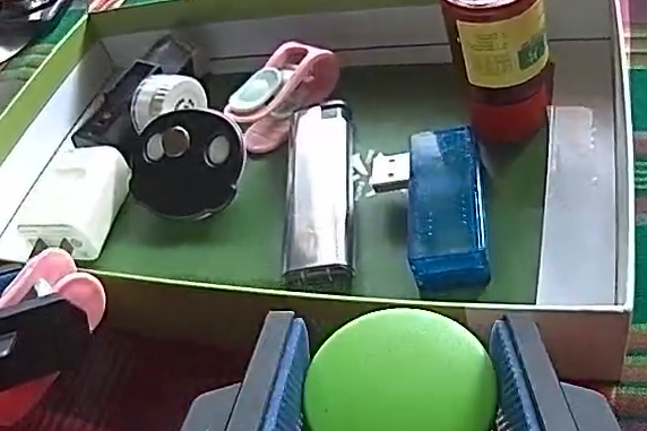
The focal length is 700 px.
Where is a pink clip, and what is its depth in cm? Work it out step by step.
Pixel: (267, 106)
Opposite edges: (245, 133), (324, 49)
Apparent size = √((324 − 245)² + (133 − 49)²) = 115 px
Actual size ≈ 4.4 cm
Depth = focal length × actual size / apparent size = 700 × 4.4 / 115 = 26.8 cm
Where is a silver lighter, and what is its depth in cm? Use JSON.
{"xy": [317, 218], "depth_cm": 21.5}
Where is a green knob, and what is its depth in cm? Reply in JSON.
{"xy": [398, 391], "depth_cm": 10.8}
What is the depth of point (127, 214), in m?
0.25
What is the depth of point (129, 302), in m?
0.19
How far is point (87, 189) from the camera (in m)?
0.24
